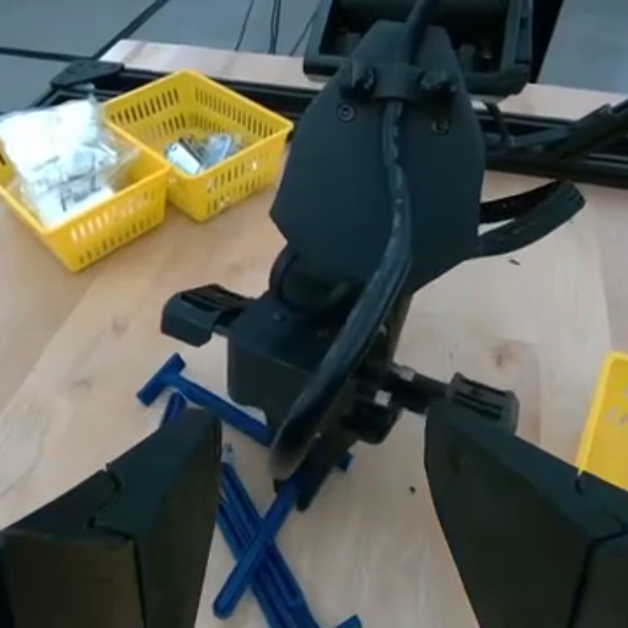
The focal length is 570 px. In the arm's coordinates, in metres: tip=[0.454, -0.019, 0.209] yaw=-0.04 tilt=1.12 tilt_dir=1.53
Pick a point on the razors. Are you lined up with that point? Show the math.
Razors: at (236, 534)
Where the gripper would land if lowered vertically: below the image
Offset right in the image ≈ -0.028 m
Offset up in the image ≈ 0.063 m
Image right, in the arm's axes = (cos(yaw), sin(yaw)) = (cos(-0.04), sin(-0.04)) = (0.999, -0.040)
Image up, in the arm's axes = (-sin(yaw), cos(yaw)) = (0.040, 0.999)
Move = offset right * image right + offset up * image up = -0.028 * (0.999, -0.040) + 0.063 * (0.040, 0.999) = (-0.025, 0.064) m
Target = tip + move = (0.454, -0.019) + (-0.025, 0.064) = (0.429, 0.045) m
Distance to move = sqrt((-0.025)^2 + 0.064^2) = 0.069 m
Lined up (within 0.02 m)? 0.069 >= 0.02, so no
